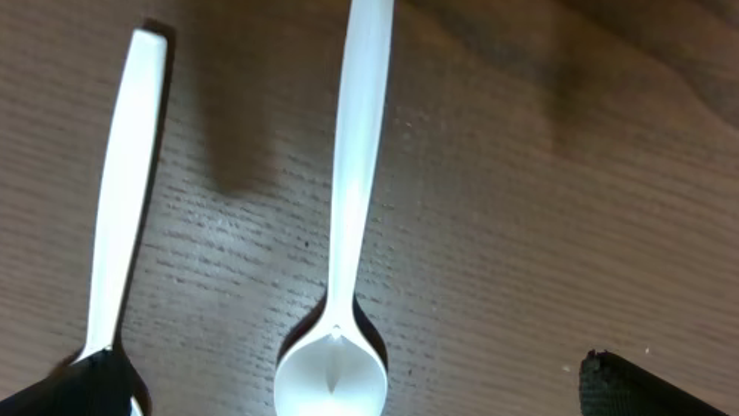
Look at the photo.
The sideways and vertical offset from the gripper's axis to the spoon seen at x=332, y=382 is 0.5cm to the left and 4.4cm down.
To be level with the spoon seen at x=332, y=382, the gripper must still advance 4.1cm.
